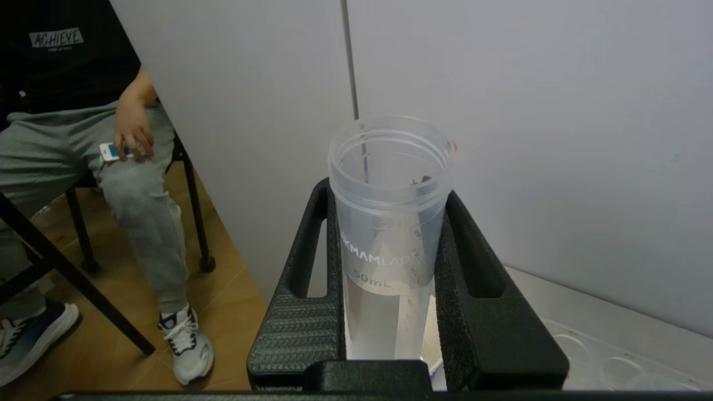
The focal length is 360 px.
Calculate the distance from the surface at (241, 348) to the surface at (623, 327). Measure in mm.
1179 mm
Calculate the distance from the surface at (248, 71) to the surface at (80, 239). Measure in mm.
1592 mm
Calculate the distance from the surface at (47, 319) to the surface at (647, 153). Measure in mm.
1734 mm
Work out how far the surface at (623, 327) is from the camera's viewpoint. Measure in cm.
34.8 cm
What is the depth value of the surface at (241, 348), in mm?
1246 mm
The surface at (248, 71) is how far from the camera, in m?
0.456 m
